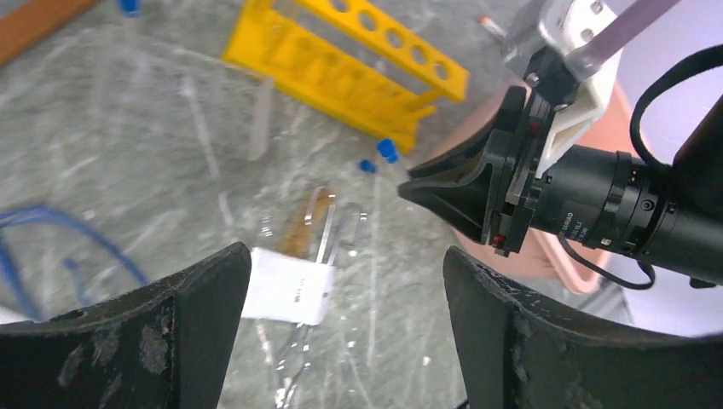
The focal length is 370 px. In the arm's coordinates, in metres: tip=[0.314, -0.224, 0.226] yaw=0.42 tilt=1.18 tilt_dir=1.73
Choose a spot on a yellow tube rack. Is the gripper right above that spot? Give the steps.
Yellow tube rack: pixel (274, 47)
Where the gripper would land: (223, 268)
Error right in the image: about 0.026 m
Error up in the image: about 0.222 m
Image right, in the arm's axes = (cos(yaw), sin(yaw)) = (cos(0.42), sin(0.42)) = (0.913, 0.408)
Image up, in the arm's axes = (-sin(yaw), cos(yaw)) = (-0.408, 0.913)
Move = error right * image right + error up * image up = 0.026 * (0.913, 0.408) + 0.222 * (-0.408, 0.913) = (-0.067, 0.213) m
Target = tip + move = (0.314, -0.224) + (-0.067, 0.213) = (0.247, -0.011) m
Distance to move = sqrt((-0.067)^2 + 0.213^2) = 0.223 m
Lined up (within 0.02 m)? 0.223 >= 0.02, so no
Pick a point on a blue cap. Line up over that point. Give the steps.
Blue cap: pixel (367, 166)
Where the gripper would land: (223, 268)
Error right in the image: about 0.144 m
Error up in the image: about 0.120 m
Image right, in the arm's axes = (cos(yaw), sin(yaw)) = (cos(0.42), sin(0.42)) = (0.913, 0.408)
Image up, in the arm's axes = (-sin(yaw), cos(yaw)) = (-0.408, 0.913)
Move = error right * image right + error up * image up = 0.144 * (0.913, 0.408) + 0.120 * (-0.408, 0.913) = (0.083, 0.168) m
Target = tip + move = (0.314, -0.224) + (0.083, 0.168) = (0.397, -0.056) m
Distance to move = sqrt(0.083^2 + 0.168^2) = 0.187 m
Lined up to begin with (within 0.02 m)? 0.187 >= 0.02, so no
